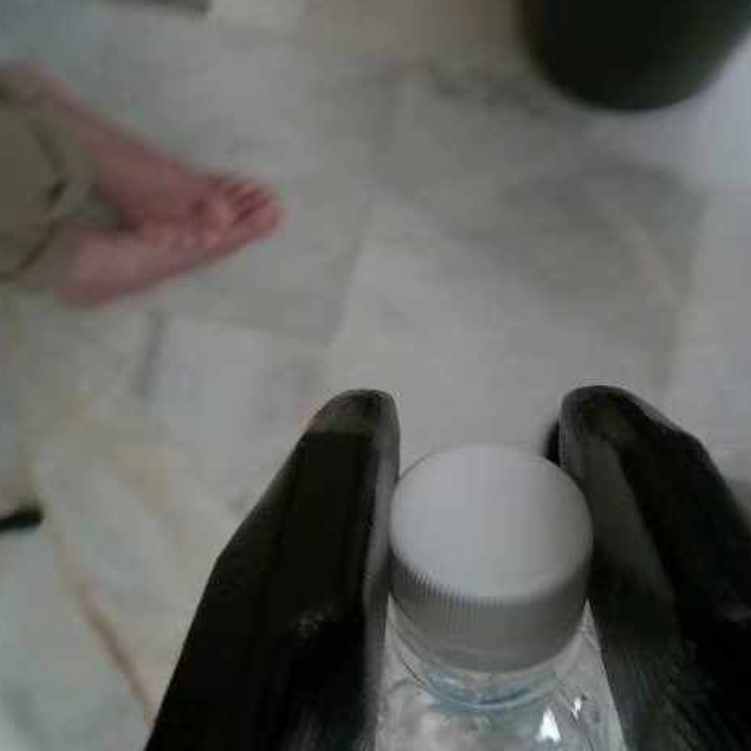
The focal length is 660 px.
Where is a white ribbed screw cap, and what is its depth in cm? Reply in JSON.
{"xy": [489, 545], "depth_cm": 7.9}
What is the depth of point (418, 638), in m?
0.082
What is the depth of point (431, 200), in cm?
68.4
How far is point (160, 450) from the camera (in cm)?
68.1
